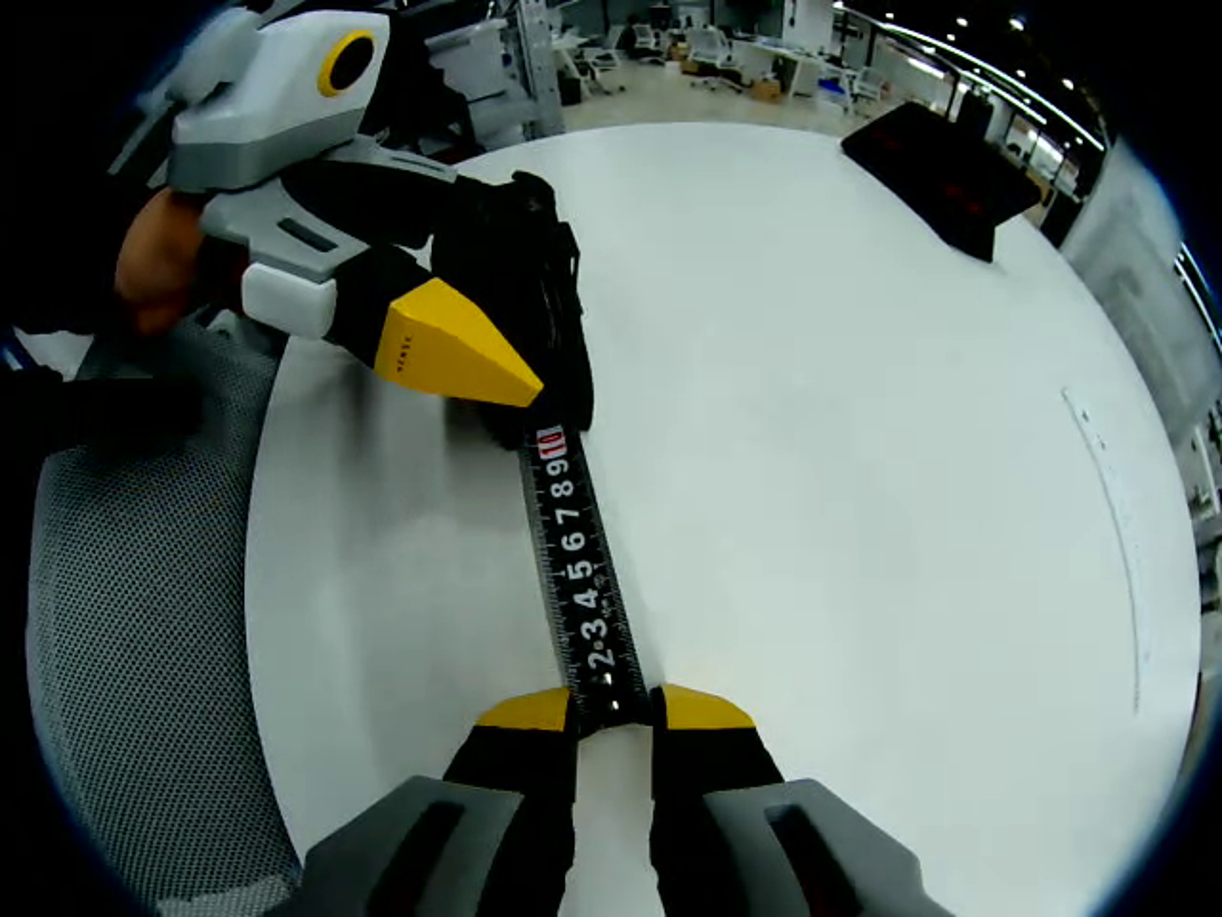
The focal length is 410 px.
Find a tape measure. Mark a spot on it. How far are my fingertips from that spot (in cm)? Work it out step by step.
Where the fingertips would meet: at (626, 672), depth ≈ 12.5 cm
Tape measure: at (596, 650), depth ≈ 11.1 cm
Forward = object depth - fingertip depth = 11.1 - 12.5 = -1.4 cm
Right of the fingertips ≈ -0.9 cm
Down from the fingertips ≈ -1.5 cm
Straight-line distance = sqrt(forward^2 + right^2 + down^2) = sqrt((-1.4)^2 + (-0.9)^2 + (-1.5)^2) = 2.2 cm
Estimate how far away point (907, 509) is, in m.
0.14
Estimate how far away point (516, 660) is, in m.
0.13
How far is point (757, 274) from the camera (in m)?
0.19
